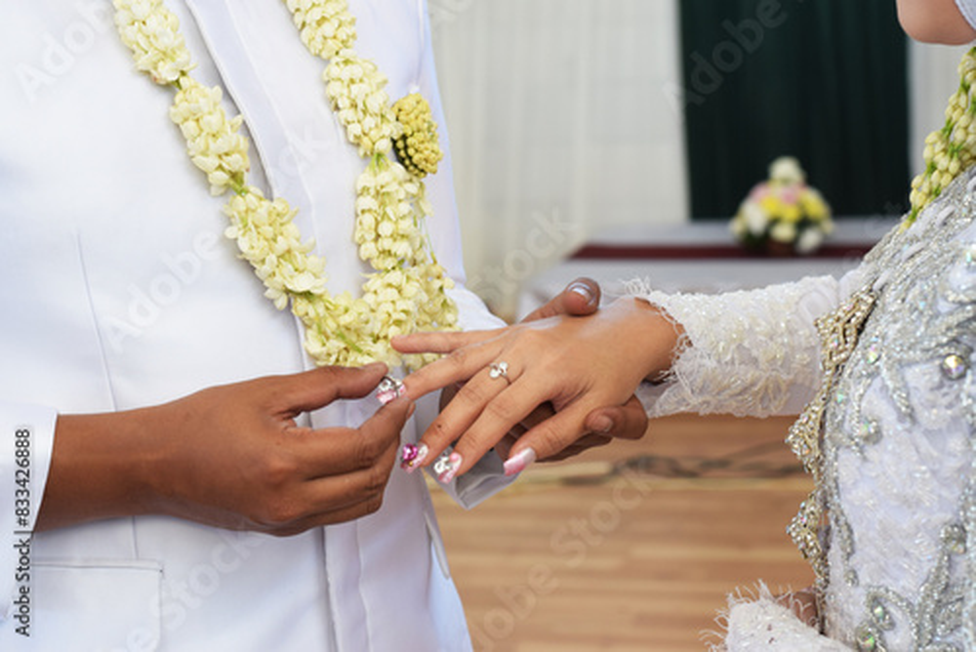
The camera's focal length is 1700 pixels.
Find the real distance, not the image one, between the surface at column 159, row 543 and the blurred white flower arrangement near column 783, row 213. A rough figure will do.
3.3 meters.

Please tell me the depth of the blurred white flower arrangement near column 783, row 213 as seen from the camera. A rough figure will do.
4.4 meters.

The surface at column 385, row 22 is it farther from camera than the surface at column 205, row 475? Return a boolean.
True

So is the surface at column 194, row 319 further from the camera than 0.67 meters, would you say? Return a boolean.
True

